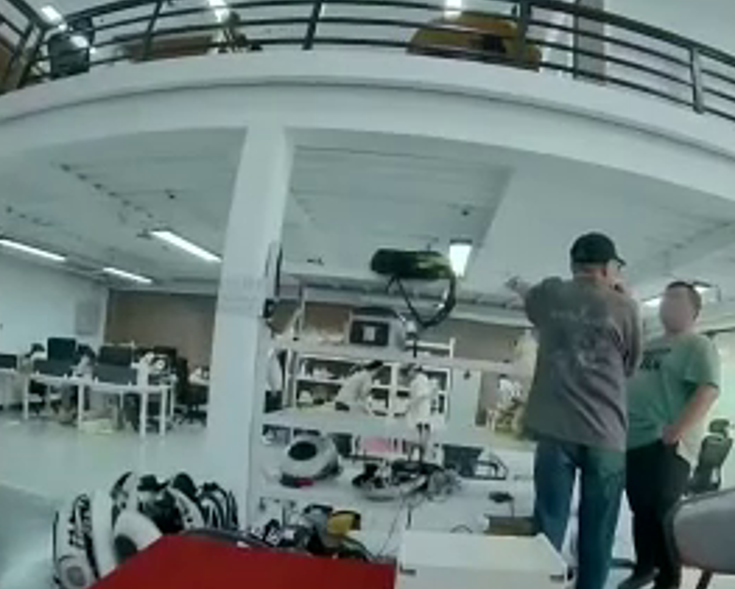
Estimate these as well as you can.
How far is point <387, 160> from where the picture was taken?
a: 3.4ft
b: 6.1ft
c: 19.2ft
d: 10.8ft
d

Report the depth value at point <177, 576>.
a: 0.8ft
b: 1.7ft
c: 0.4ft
b

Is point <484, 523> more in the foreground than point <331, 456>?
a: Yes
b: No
a

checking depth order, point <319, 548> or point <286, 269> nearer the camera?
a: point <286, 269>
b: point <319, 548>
b

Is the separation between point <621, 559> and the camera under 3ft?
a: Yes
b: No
b

